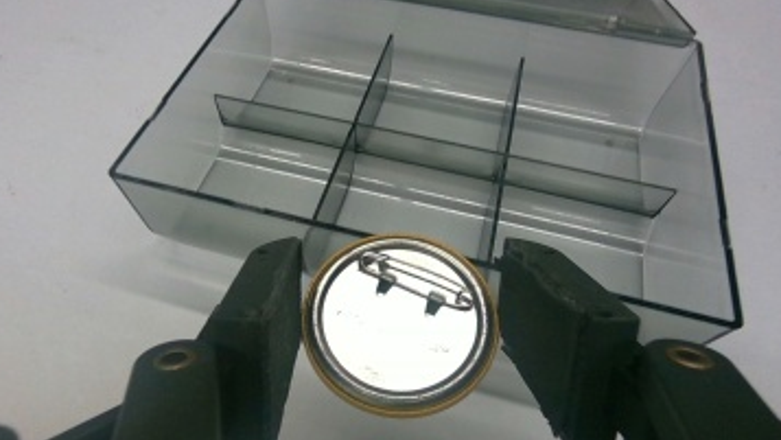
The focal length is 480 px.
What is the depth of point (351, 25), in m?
0.22
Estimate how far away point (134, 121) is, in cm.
22.1
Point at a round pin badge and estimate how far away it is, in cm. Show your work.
Pixel: (399, 314)
Endpoints: (305, 327), (497, 327)
Apparent span = 497 - 305 = 192 px
Real span ≈ 3.7 cm
Depth = focal length × real span / apparent span = 480 × 3.7 / 192 = 9.2 cm
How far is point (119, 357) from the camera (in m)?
0.16
